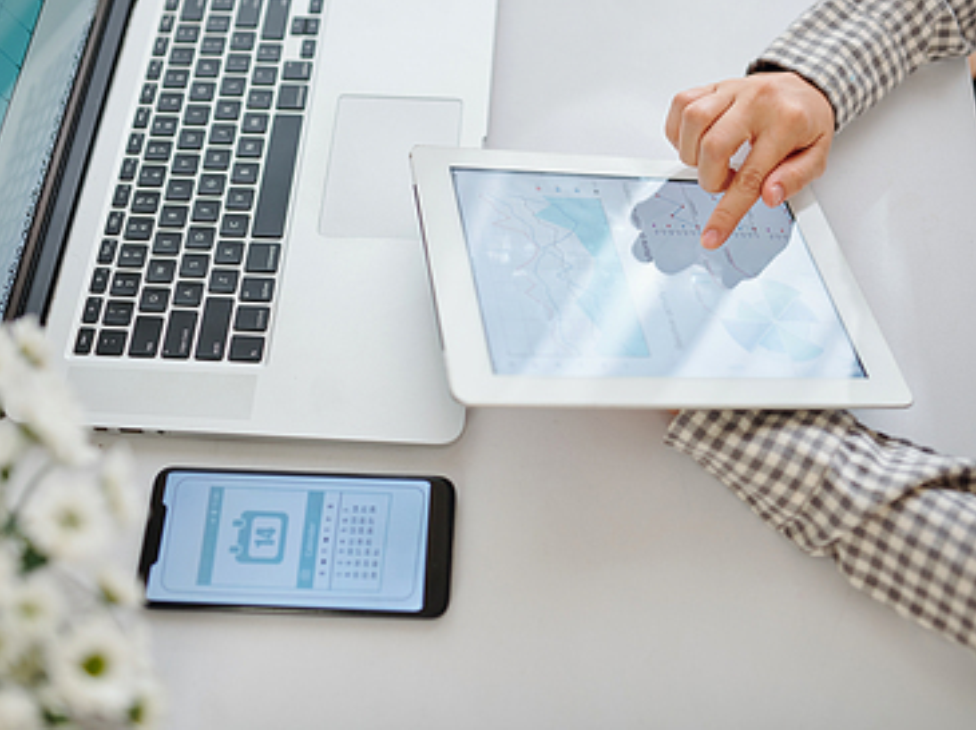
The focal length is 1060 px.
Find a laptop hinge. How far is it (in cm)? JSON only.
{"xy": [70, 167], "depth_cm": 70.3}
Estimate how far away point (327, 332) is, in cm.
65.2
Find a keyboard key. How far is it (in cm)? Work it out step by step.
Position in the image: (279, 177)
Endpoints: (266, 236), (290, 116)
Size in pixels = √((290 - 266)² + (236 - 116)²) = 122 px
Physical size ≈ 8.2 cm
Distance from the camera = focal length · physical size / size in pixels = 1060 · 8.2 / 122 = 71.2 cm
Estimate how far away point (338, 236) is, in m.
0.687
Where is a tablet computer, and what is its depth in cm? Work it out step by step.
Position in the image: (637, 292)
Endpoints: (423, 239), (889, 351)
Size in pixels = √((889 - 423)² + (351 - 239)²) = 479 px
Physical size ≈ 28.0 cm
Distance from the camera = focal length · physical size / size in pixels = 1060 · 28.0 / 479 = 62.0 cm
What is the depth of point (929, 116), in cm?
75.7
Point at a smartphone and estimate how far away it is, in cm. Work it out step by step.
Position in the image: (300, 541)
Endpoints: (145, 538), (450, 546)
Size in pixels = √((450 - 145)² + (546 - 538)²) = 305 px
Physical size ≈ 17.1 cm
Distance from the camera = focal length · physical size / size in pixels = 1060 · 17.1 / 305 = 59.4 cm
